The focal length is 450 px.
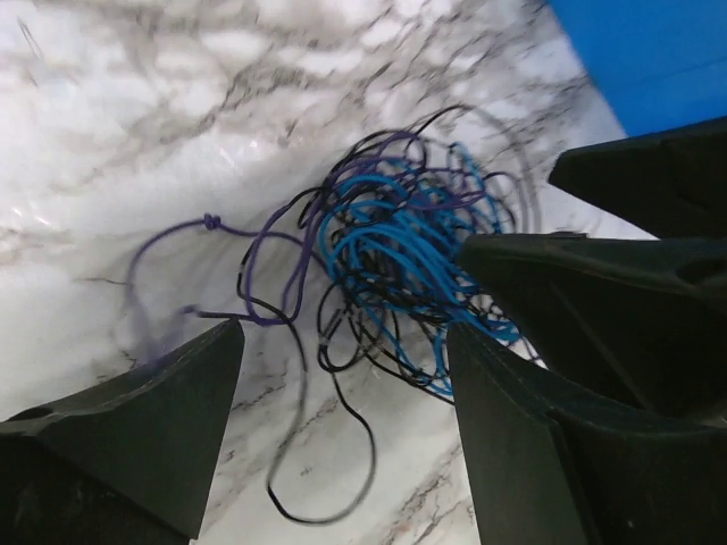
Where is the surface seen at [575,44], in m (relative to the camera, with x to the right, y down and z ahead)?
(0.121, -0.135, 0.256)

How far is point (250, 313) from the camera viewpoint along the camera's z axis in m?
0.173

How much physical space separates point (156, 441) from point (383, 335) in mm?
129

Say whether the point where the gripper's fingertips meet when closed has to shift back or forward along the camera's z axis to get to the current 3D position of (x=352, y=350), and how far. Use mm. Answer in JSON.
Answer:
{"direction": "forward", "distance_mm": 49}

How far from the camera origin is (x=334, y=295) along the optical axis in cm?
19.1

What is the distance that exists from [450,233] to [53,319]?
6.07 inches

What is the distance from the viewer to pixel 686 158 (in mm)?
153

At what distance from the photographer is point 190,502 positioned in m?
0.105

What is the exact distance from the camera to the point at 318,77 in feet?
0.591

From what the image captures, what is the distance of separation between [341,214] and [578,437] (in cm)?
13.8

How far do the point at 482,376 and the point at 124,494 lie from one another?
0.262 ft

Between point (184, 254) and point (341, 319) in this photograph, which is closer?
point (184, 254)

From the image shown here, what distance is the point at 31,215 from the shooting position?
5.34 inches

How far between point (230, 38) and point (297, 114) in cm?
3.5

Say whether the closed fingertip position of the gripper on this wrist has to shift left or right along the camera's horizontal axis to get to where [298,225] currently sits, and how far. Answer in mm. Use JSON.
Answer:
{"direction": "left", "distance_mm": 21}

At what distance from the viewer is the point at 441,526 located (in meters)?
0.235

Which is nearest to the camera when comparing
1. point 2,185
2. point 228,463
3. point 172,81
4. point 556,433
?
point 556,433

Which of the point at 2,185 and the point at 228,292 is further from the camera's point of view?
the point at 228,292

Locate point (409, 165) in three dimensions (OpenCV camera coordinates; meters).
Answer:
(0.020, -0.052, 0.204)

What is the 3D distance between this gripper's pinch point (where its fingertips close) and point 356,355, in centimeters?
5.3

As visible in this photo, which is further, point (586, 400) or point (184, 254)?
point (184, 254)

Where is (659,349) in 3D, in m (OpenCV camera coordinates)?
(0.078, 0.019, 0.117)

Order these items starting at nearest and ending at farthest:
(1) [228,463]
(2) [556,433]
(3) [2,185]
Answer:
(2) [556,433], (3) [2,185], (1) [228,463]

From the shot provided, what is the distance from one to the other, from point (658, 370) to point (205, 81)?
0.171 metres

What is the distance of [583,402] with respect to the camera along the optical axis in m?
0.081

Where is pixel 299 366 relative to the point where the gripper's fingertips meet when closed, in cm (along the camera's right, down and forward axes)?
(-2.2, 1.8, 3.7)

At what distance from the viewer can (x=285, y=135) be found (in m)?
0.175
